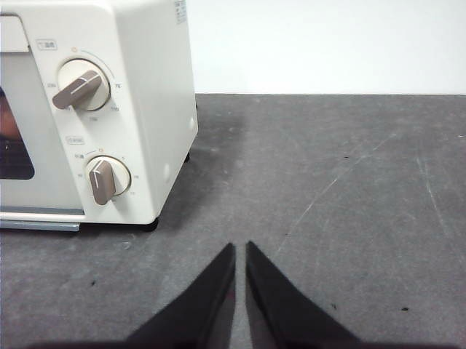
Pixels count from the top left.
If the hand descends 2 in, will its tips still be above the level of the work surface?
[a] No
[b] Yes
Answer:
b
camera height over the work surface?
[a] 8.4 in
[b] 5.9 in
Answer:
a
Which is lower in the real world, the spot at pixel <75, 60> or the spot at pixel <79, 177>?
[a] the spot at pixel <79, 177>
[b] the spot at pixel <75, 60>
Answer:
a
